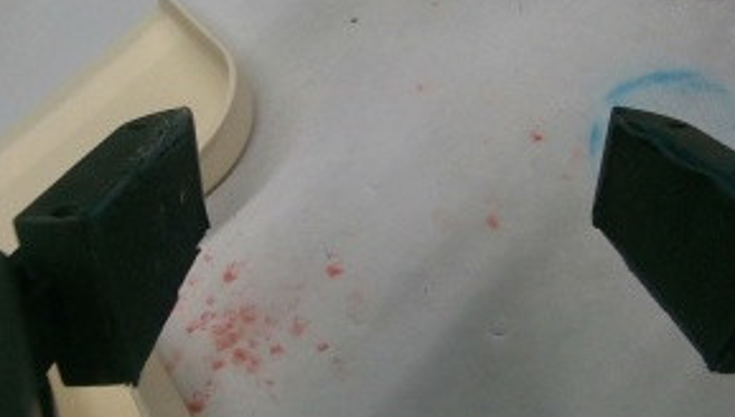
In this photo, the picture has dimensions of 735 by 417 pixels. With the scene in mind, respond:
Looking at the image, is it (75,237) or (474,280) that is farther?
(474,280)

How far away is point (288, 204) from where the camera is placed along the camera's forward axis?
0.171 m

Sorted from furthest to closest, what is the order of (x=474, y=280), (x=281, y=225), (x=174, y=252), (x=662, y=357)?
(x=281, y=225) → (x=474, y=280) → (x=662, y=357) → (x=174, y=252)

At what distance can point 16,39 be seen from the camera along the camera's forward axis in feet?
0.862

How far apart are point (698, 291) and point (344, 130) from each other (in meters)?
0.118

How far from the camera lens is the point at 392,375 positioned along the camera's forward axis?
0.139 m

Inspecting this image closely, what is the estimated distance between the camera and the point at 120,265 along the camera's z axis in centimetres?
7.7

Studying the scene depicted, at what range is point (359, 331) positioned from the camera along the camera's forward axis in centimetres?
14.6

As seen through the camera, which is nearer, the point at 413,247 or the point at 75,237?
the point at 75,237

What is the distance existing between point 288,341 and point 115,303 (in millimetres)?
79

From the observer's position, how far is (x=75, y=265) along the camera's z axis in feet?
0.236

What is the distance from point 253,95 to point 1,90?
0.133 m

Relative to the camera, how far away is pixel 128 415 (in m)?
0.153

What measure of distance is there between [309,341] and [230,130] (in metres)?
0.070

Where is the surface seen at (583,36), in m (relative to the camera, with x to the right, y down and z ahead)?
(0.067, -0.053, 0.168)

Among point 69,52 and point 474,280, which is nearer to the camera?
point 474,280

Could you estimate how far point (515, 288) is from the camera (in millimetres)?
140

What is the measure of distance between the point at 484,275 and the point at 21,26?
10.20 inches

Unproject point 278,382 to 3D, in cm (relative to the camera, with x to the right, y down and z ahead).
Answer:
(-2.3, 4.5, 14.6)

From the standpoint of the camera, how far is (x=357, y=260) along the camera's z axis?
0.156 metres

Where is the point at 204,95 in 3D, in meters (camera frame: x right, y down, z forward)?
(-0.060, -0.042, 0.202)

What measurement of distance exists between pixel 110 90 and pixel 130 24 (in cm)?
4.1

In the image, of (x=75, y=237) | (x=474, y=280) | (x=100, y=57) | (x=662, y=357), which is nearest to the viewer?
(x=75, y=237)
